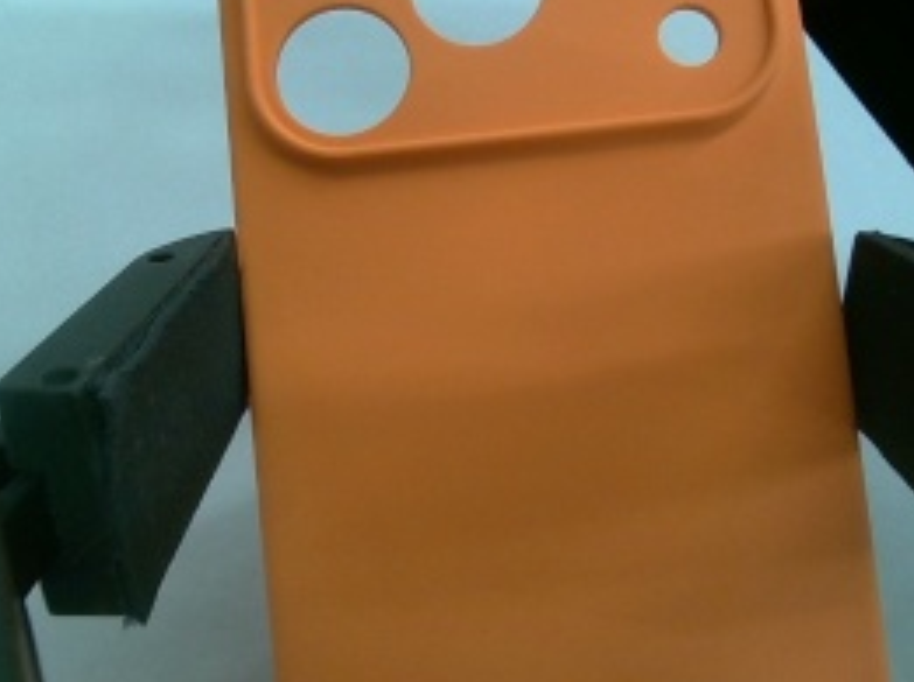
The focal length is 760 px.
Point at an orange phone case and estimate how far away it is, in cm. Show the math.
Location: (562, 487)
Edges: (246, 292), (829, 244)
Apparent size = sqrt((829 - 246)^2 + (292 - 244)^2) = 585 px
True size: about 6.7 cm
Distance from the camera = focal length * true size / apparent size = 760 * 6.7 / 585 = 8.7 cm
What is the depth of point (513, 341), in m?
0.086
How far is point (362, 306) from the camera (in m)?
0.087
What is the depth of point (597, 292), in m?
0.086
